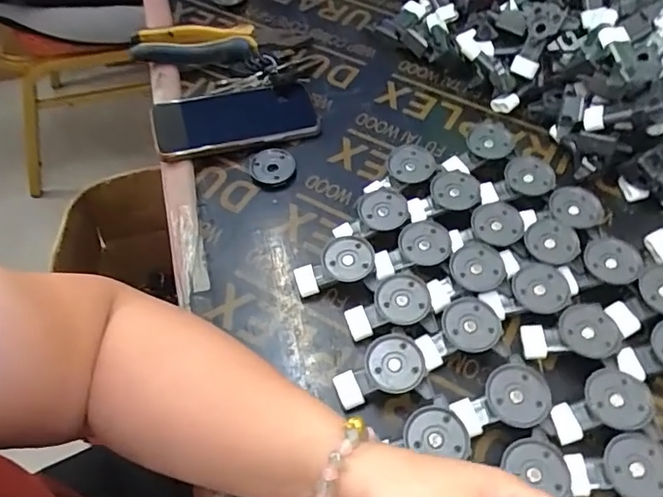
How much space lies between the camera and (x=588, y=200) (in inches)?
18.36

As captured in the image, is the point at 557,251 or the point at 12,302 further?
the point at 557,251

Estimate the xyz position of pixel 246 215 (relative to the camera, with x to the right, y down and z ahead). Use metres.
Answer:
(-0.079, -0.031, 0.499)

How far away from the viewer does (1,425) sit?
31.2cm

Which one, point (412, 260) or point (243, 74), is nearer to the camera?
point (412, 260)

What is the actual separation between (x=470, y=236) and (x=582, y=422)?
0.168 m

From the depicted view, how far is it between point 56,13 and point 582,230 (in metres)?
1.014

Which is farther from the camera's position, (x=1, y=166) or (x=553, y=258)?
(x=1, y=166)

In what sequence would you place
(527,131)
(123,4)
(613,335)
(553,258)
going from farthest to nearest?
(123,4), (527,131), (553,258), (613,335)

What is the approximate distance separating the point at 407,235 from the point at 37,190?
124.7 cm

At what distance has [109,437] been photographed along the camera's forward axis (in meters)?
0.365

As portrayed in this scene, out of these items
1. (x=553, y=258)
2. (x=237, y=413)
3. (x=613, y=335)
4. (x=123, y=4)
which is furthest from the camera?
(x=123, y=4)

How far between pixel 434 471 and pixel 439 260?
19.4 centimetres

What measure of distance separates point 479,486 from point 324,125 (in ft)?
1.246

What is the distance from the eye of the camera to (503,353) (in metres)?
0.407

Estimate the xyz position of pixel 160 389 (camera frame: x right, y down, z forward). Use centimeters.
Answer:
(-10.8, 8.9, 33.9)

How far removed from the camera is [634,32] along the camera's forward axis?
0.499 m

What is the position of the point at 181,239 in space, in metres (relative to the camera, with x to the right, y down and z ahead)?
(-0.134, -0.008, 0.482)

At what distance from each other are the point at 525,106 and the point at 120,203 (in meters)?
0.590

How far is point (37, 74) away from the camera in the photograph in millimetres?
1115

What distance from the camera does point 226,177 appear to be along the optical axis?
52.6 centimetres

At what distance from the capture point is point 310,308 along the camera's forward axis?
1.473 ft

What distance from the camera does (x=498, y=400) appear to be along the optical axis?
0.378 metres
